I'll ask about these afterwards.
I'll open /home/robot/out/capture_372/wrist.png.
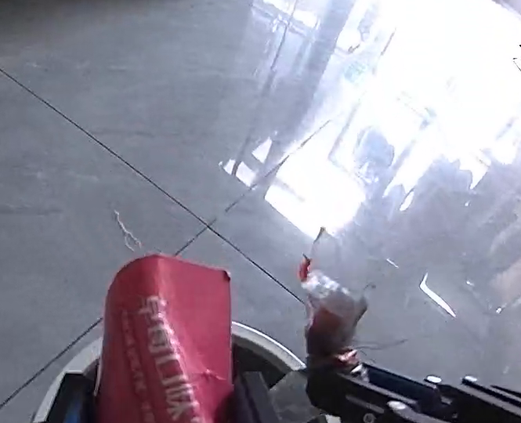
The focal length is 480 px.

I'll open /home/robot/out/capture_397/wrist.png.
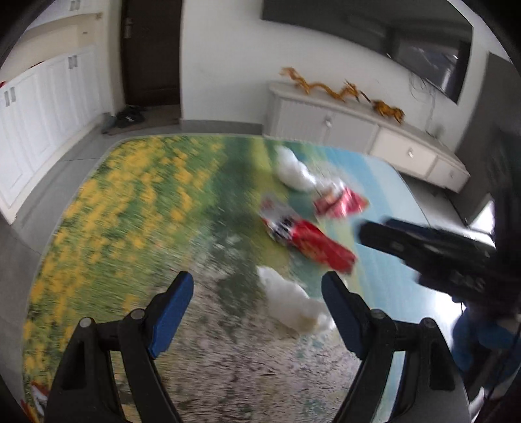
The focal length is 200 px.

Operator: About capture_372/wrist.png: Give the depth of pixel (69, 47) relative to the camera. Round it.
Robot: Approx. 101 cm.
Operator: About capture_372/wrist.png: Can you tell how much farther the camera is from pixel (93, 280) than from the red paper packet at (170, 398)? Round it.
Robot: Approx. 57 cm.
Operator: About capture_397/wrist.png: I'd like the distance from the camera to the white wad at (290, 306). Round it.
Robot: Approx. 14 cm.
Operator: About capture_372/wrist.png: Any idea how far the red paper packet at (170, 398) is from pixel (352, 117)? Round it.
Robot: Approx. 114 cm.
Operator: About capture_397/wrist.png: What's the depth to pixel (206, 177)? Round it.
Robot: Approx. 25 cm.
